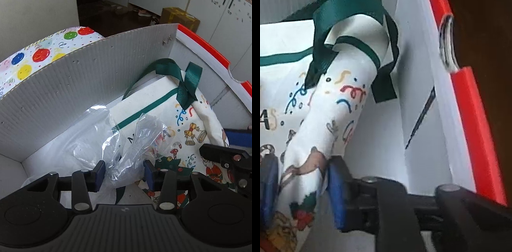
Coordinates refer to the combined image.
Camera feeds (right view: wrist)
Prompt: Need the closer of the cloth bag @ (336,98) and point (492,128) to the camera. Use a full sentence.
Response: For the cloth bag @ (336,98) versus point (492,128), closer to the camera is the cloth bag @ (336,98).

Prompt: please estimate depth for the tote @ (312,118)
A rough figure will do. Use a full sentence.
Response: Relative to the camera, the tote @ (312,118) sits at a depth of 14cm.

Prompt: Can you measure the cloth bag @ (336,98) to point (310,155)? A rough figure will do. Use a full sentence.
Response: Between the cloth bag @ (336,98) and point (310,155), the distance is 3cm.

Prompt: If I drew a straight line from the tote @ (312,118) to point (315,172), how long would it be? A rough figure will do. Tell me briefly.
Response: Straight-line distance, the tote @ (312,118) to point (315,172): 2cm.

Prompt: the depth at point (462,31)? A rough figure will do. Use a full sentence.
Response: Looking through the camera, point (462,31) is about 130cm away.

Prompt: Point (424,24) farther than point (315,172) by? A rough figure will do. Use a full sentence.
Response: In this image, point (424,24) is behind point (315,172) by roughly 4cm.

